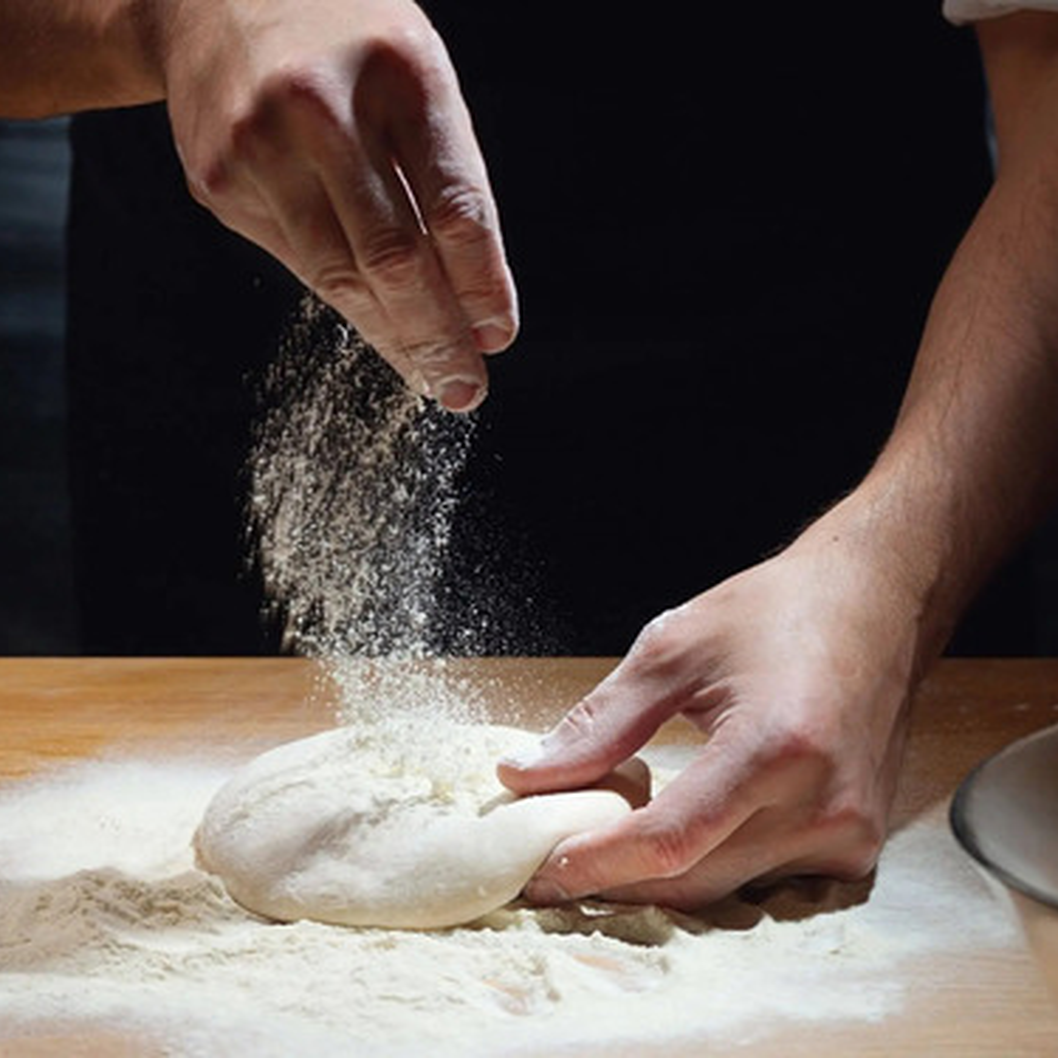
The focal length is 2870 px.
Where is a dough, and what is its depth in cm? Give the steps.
Position in the image: (387, 825)
Edge pixels: (196, 842), (624, 808)
Span in the image = √((624 − 196)² + (842 − 808)²) = 429 px
True span ≈ 17.5 cm
Distance = focal length × true span / span in the image = 2870 × 17.5 / 429 = 117.1 cm
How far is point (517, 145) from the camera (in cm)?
148.4
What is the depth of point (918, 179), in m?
1.506
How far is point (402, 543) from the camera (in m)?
1.291
